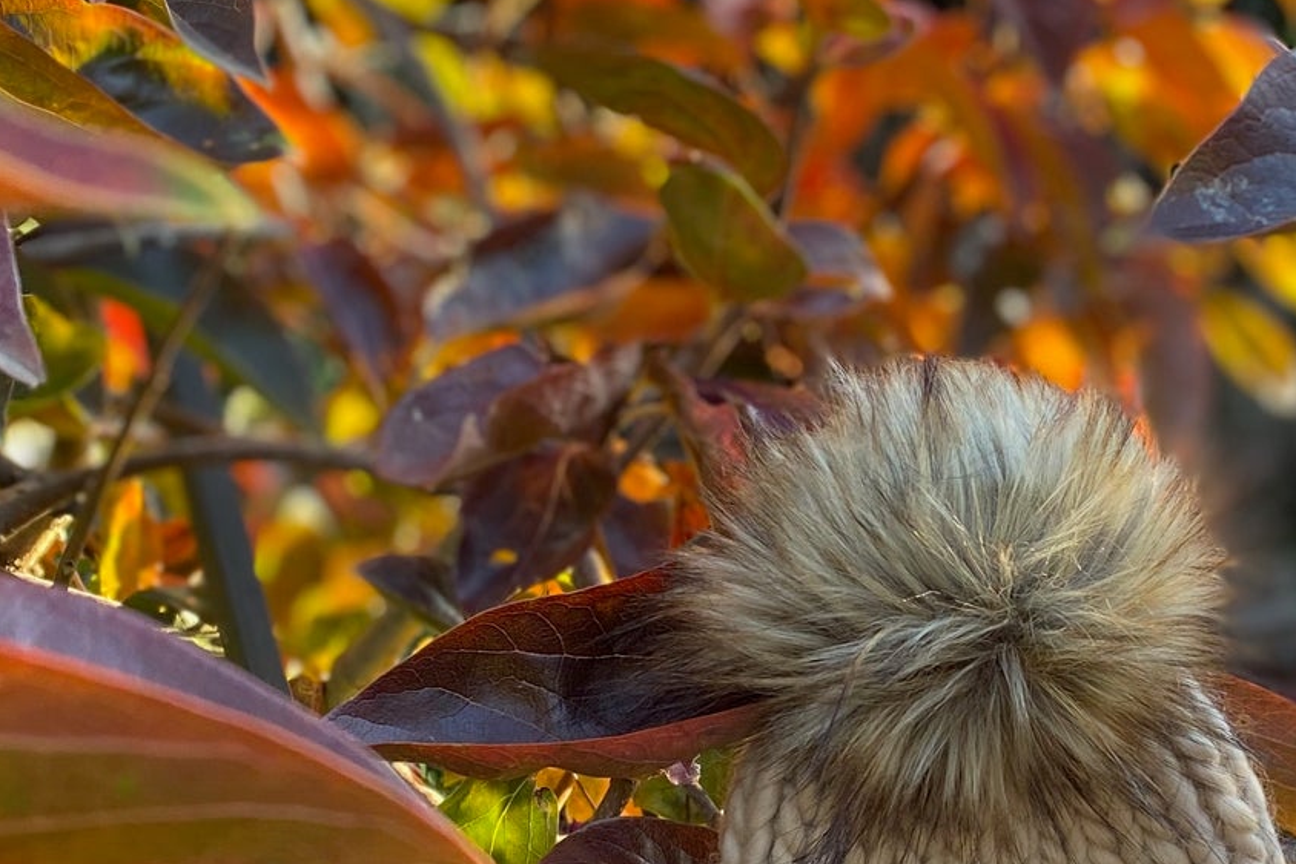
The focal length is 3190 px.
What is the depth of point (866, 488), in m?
0.899
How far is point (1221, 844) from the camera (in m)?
0.867
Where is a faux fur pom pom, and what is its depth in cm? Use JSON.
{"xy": [955, 594], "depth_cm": 87.9}
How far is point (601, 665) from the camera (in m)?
0.913
